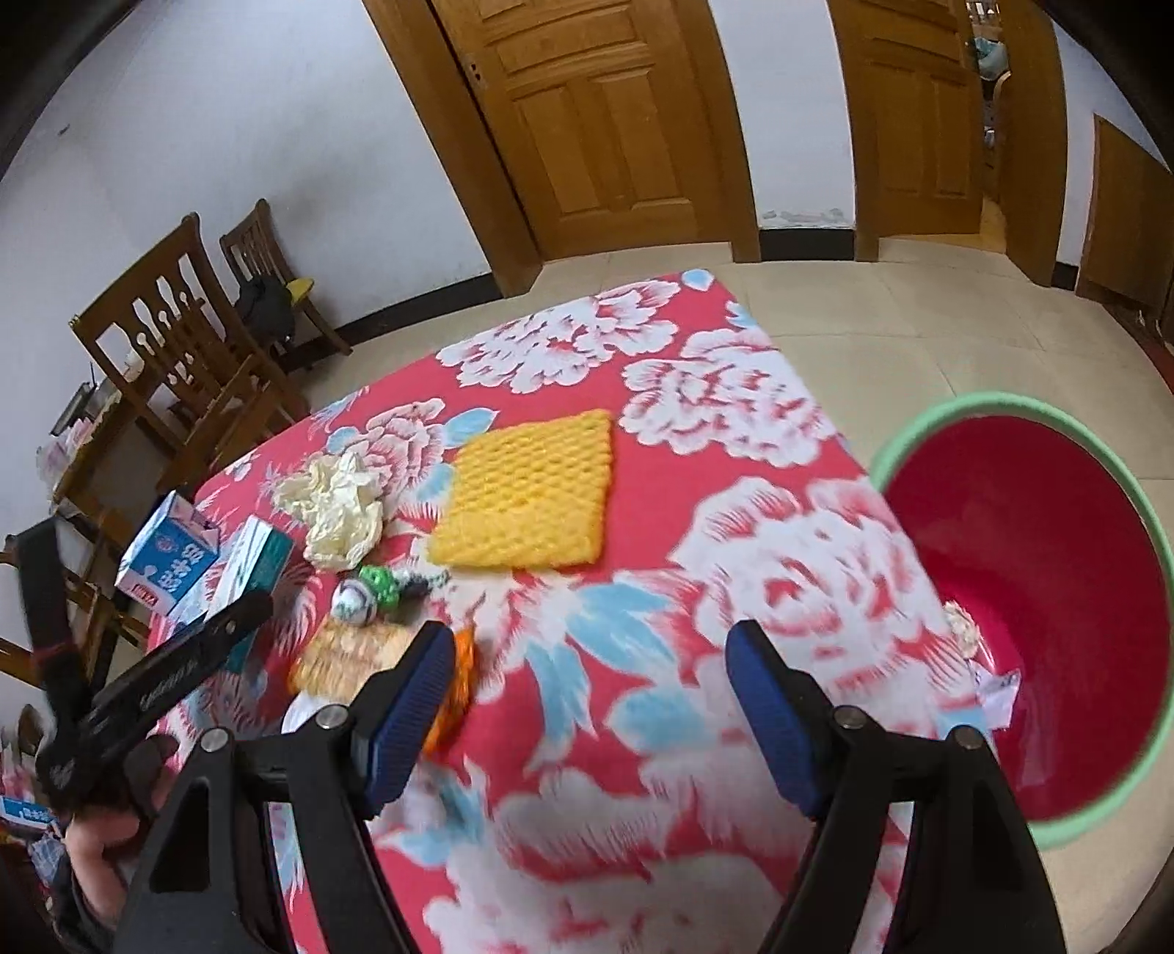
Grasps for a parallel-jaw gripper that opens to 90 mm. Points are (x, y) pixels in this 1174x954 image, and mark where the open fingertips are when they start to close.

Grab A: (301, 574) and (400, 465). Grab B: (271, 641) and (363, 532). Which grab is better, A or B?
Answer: A

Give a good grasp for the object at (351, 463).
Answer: [[304, 570], [390, 464]]

